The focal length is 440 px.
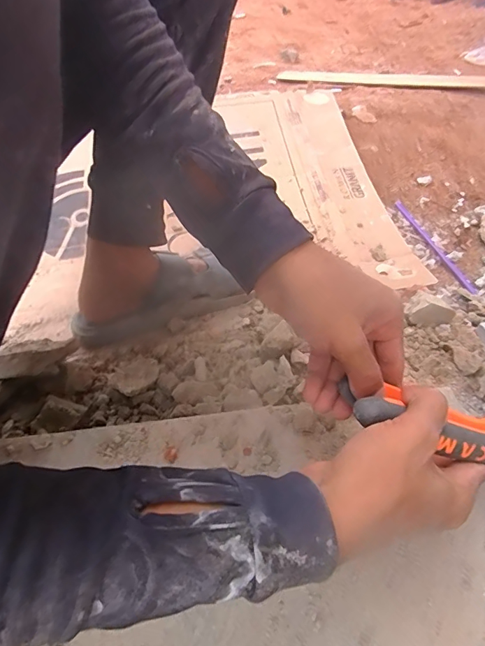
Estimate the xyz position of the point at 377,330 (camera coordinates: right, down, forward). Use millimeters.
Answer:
(86, 5, 275)

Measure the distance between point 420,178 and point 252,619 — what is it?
2.526ft

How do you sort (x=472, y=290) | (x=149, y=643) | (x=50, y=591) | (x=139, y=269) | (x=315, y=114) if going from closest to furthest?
(x=50, y=591), (x=149, y=643), (x=139, y=269), (x=472, y=290), (x=315, y=114)

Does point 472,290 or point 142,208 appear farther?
point 472,290

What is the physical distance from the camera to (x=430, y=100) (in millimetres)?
984

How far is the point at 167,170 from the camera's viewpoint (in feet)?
0.911

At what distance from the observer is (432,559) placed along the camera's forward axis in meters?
0.294

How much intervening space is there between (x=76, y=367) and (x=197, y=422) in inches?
6.86

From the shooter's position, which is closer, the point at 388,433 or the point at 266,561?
the point at 266,561

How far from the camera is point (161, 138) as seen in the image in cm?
26.5

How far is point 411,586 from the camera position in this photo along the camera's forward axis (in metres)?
0.283

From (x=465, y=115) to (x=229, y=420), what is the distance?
0.935 meters

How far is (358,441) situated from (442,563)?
136mm

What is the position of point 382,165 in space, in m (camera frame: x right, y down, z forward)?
(0.271, -0.306, 0.825)

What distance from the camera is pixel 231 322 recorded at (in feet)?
1.784

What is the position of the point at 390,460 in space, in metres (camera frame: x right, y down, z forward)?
(0.074, 0.069, 0.219)

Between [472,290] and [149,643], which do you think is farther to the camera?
[472,290]

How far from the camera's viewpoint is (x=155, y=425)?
39.5 centimetres

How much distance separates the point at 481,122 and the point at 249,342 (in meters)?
0.810

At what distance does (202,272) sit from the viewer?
1.784 ft

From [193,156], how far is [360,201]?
0.545 metres

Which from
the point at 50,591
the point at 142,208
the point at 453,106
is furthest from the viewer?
the point at 453,106

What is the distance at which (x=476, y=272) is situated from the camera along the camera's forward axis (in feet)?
2.069
